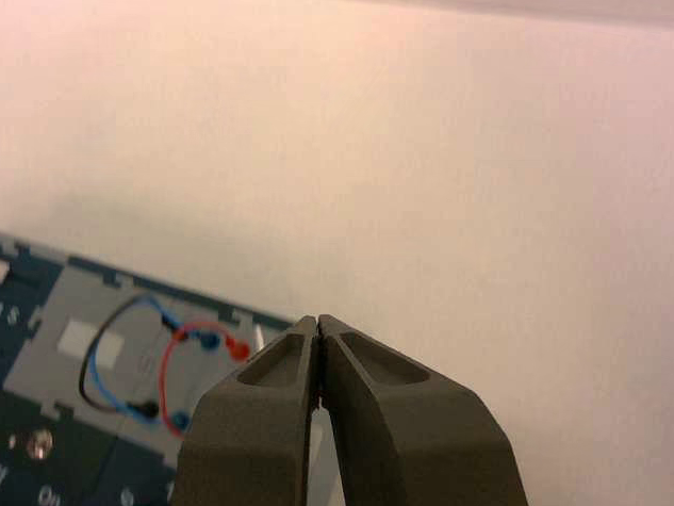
Looking through the camera, the point at (131, 112) is about 0.488 m away.
From where the picture was taken, the point at (578, 18) is about 0.510 m away.
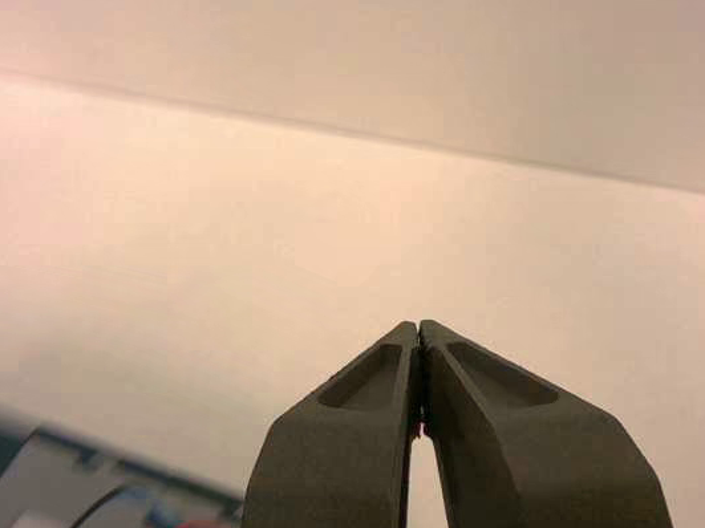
Looking through the camera, the point at (412, 309) is about 0.495 m away.
From where the picture was taken, the point at (369, 219) is about 0.564 m away.
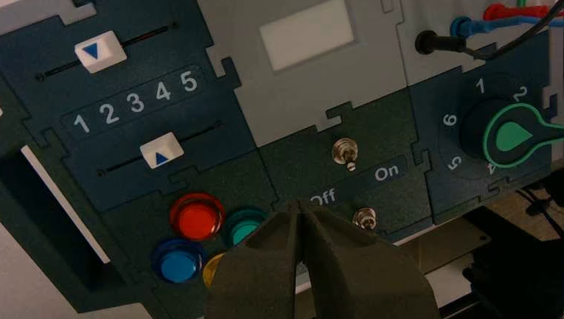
Looking through the camera, the point at (176, 289) is about 0.212 m away.
From where the picture was taken, the point at (330, 241) is about 0.093 m away.
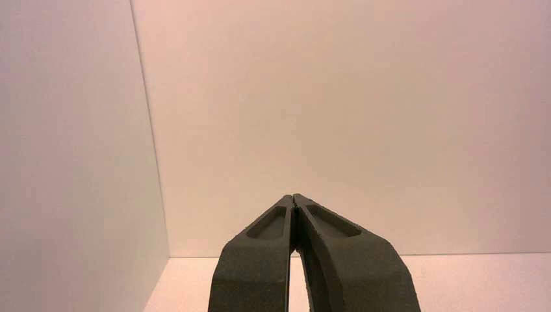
Looking through the camera, the point at (149, 105) is about 0.555 m away.
From where the picture was taken, the point at (194, 238) is about 0.657 m away.
